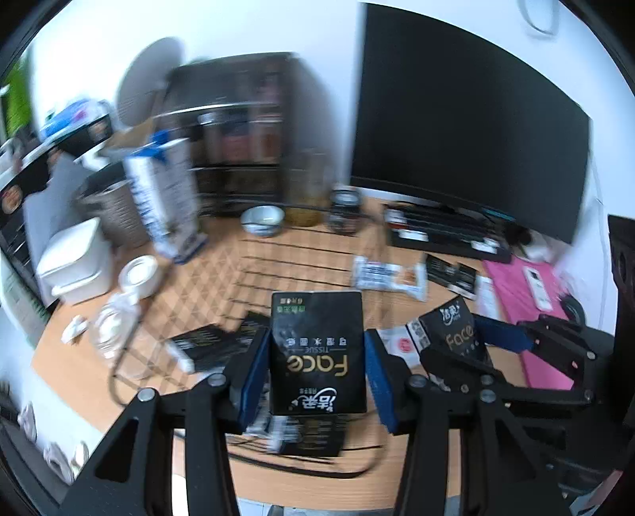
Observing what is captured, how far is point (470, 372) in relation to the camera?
0.325 ft

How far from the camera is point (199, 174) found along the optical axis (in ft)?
1.321

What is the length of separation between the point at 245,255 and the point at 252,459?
1.015 feet

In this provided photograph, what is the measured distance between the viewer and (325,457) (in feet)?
0.526

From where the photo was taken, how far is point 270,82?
32.3 centimetres

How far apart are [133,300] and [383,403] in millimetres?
363

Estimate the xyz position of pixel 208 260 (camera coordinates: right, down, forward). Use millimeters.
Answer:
(-180, -16, 387)

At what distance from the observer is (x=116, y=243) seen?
1.230 ft

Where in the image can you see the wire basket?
[278,254]

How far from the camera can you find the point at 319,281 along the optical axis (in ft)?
1.220

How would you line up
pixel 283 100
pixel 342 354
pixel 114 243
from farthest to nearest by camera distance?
1. pixel 114 243
2. pixel 283 100
3. pixel 342 354

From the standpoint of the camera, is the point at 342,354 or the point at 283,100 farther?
the point at 283,100

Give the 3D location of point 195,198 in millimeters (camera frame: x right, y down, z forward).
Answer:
(-193, -116, 348)

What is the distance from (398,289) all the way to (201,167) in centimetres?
40.4

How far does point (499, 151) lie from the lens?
10.64 inches

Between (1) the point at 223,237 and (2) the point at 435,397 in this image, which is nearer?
(2) the point at 435,397

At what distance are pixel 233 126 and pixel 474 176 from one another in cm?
39.8

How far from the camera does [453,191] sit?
324 millimetres
